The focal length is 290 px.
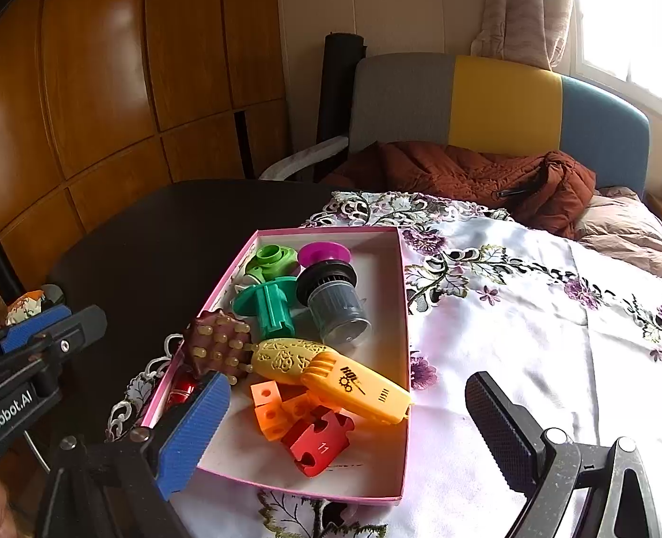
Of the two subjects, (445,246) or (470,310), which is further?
(445,246)

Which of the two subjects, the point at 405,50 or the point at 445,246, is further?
the point at 405,50

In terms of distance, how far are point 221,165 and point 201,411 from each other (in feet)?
4.066

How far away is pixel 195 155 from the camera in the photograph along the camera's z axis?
100.1 cm

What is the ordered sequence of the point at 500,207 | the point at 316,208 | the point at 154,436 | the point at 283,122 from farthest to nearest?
the point at 283,122
the point at 500,207
the point at 316,208
the point at 154,436

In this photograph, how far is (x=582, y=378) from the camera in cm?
18.3

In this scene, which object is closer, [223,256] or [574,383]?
[574,383]

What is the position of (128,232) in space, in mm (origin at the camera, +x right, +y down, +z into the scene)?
(-461, -91, 544)

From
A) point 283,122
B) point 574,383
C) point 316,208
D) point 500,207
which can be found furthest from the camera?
point 283,122

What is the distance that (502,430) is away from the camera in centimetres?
6.9

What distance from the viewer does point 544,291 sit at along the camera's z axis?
0.280 m

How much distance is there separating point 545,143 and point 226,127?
47.38 inches

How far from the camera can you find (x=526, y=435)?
0.059 meters

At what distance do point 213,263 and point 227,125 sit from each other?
0.971m

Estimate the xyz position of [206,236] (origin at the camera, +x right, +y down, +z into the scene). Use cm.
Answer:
(-20.9, -5.6, 45.8)

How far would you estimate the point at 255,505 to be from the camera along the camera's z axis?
14.0 cm

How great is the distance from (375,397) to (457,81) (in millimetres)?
1002

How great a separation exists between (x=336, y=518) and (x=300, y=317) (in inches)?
7.32

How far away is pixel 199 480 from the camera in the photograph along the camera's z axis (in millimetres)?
154

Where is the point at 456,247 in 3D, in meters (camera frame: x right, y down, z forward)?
(0.169, -0.031, 0.367)

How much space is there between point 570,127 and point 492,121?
272 millimetres

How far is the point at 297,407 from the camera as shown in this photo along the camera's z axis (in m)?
0.180

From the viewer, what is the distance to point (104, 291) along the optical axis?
1.221 feet
